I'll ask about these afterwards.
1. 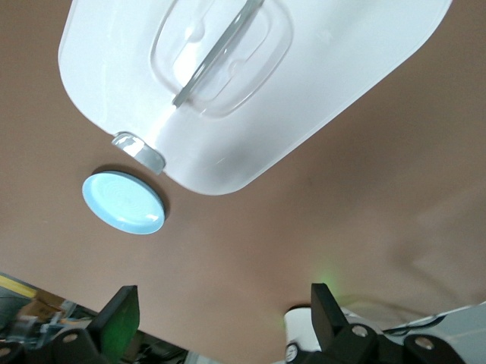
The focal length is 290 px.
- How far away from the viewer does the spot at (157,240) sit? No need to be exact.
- approx. 74 cm
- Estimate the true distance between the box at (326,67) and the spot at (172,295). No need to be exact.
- approx. 86 cm
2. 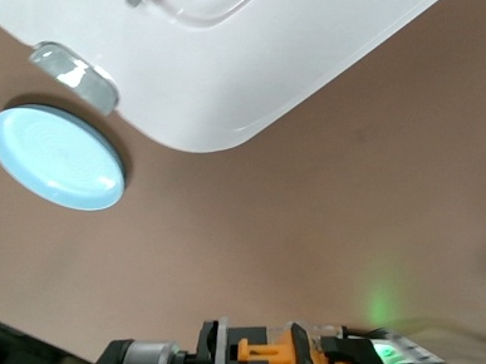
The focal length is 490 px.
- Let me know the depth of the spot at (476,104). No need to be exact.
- approx. 46 cm
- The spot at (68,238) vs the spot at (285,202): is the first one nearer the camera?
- no
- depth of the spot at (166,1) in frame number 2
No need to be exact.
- approx. 29 cm
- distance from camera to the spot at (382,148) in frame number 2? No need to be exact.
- approx. 53 cm
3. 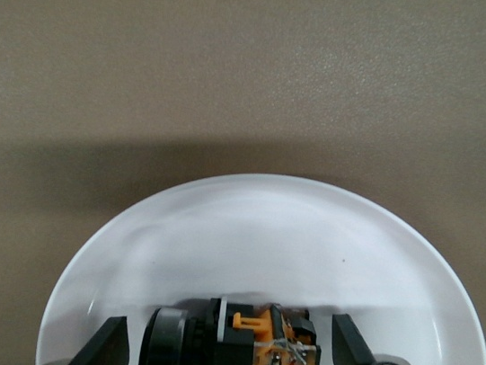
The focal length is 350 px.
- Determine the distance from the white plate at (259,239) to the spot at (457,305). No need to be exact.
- approx. 8 cm
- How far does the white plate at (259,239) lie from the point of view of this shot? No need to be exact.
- approx. 15 cm
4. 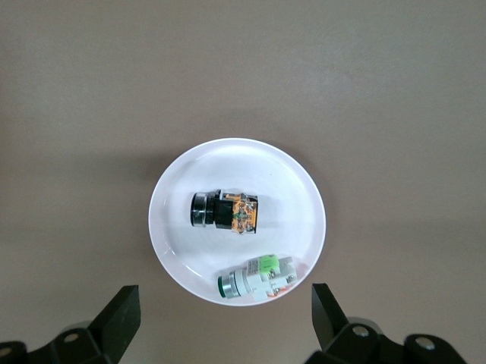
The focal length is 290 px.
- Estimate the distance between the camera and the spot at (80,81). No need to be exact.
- approx. 30 cm
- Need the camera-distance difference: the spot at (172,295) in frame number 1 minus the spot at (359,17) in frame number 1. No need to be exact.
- approx. 70 cm
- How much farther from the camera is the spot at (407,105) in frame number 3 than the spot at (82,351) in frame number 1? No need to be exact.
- 4 cm
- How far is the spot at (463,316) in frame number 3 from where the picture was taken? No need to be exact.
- approx. 13 cm
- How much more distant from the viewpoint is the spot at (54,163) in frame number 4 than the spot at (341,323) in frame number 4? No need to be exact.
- approx. 21 cm
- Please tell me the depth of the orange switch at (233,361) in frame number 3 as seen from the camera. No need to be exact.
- approx. 13 cm
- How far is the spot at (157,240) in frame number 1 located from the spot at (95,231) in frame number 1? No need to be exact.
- approx. 17 cm
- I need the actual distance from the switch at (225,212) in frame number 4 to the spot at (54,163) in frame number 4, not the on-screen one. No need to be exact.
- approx. 20 cm
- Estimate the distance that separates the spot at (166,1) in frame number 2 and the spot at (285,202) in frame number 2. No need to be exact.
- approx. 38 cm
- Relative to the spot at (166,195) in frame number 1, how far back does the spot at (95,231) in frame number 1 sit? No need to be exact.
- approx. 15 cm
